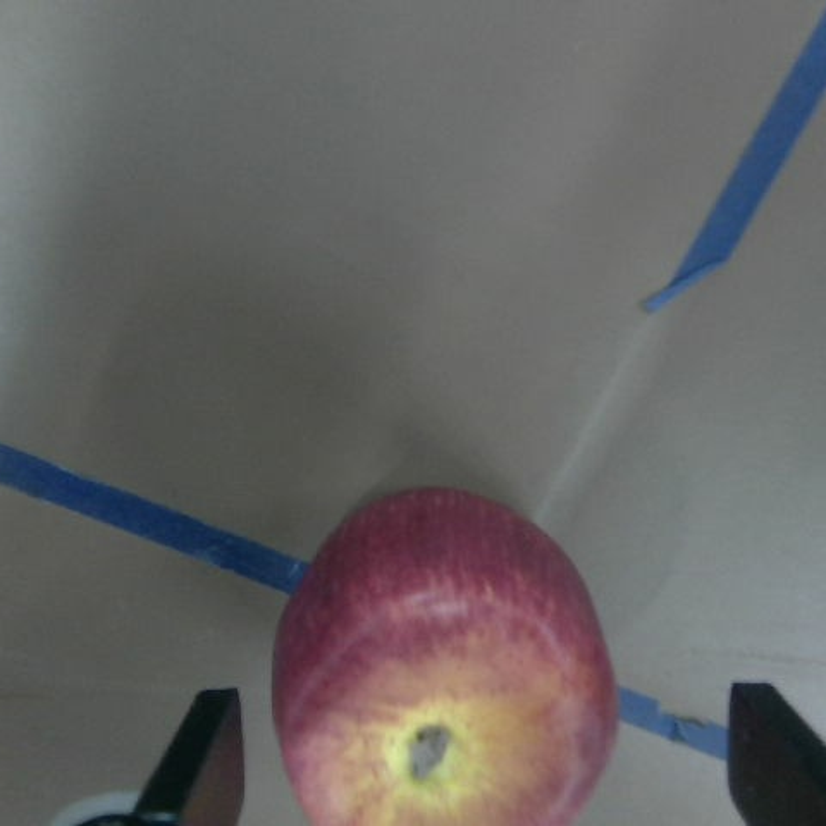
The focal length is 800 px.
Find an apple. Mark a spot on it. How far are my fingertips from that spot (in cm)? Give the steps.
Where the fingertips would meet: pixel (479, 702), depth: about 16.0 cm
Apple: pixel (444, 687), depth: about 14.6 cm
Forward = object depth - fingertip depth = 14.6 - 16.0 = -1.4 cm
Right of the fingertips: about -0.7 cm
Down from the fingertips: about -0.8 cm
Straight-line distance = sqrt(forward^2 + right^2 + down^2) = sqrt((-1.4)^2 + (-0.7)^2 + (-0.8)^2) = 1.8 cm
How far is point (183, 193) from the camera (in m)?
0.178
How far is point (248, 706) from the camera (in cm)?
21.5
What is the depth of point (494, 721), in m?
0.147
